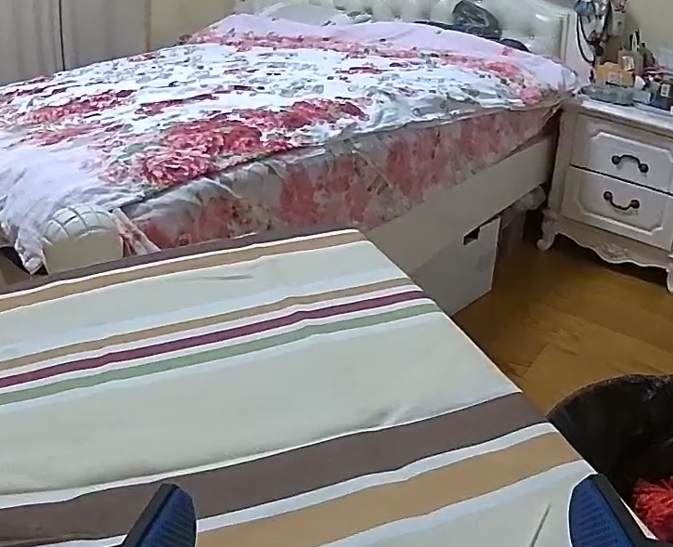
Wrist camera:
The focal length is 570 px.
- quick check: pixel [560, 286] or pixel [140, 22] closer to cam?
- pixel [560, 286]
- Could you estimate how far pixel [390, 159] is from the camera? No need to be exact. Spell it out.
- one hundred six centimetres
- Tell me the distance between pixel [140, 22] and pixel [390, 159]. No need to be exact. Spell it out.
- two hundred sixty-six centimetres
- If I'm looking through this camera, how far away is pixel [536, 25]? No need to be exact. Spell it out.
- one hundred ninety-nine centimetres
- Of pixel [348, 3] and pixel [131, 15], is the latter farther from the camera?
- yes
